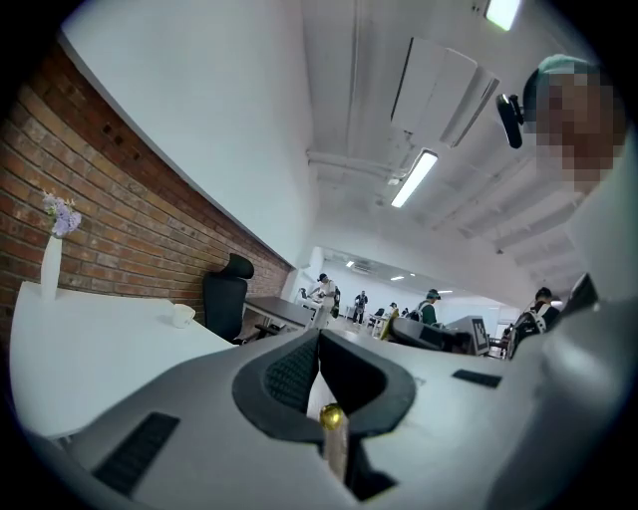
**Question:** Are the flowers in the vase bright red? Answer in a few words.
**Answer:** No, they're purple.

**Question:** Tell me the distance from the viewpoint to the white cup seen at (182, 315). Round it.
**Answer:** about 2 feet

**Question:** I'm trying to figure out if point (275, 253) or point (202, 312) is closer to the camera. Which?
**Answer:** point (202, 312)

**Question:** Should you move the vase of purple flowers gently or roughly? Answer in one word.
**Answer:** Gently

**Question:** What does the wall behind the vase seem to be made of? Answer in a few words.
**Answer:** Brick

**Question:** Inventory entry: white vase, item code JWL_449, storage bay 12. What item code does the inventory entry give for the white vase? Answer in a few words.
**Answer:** JWL_449

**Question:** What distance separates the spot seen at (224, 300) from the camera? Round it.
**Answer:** about 4 feet

